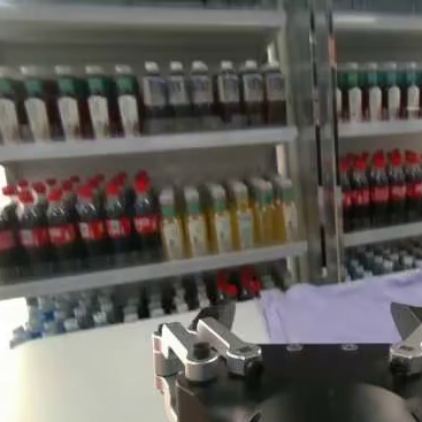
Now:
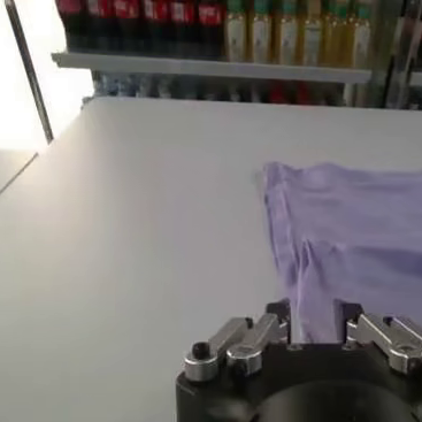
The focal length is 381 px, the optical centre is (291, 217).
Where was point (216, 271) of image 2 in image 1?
out of view
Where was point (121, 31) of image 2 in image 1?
[57, 256]
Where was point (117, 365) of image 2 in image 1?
out of view
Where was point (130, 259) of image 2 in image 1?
out of view
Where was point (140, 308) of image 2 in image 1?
out of view
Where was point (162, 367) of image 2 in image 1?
out of view
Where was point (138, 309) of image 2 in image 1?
out of view
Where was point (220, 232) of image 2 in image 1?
out of view
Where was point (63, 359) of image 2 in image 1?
out of view
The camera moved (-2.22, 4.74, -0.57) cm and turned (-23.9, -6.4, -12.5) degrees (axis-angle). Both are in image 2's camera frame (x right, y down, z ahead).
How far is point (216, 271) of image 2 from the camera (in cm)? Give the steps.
Same point in image 1: out of view, so can't triangulate
Depth ≈ 31.1 cm
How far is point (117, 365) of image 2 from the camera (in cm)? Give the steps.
Same point in image 1: out of view, so can't triangulate
Depth ≈ 23.7 cm
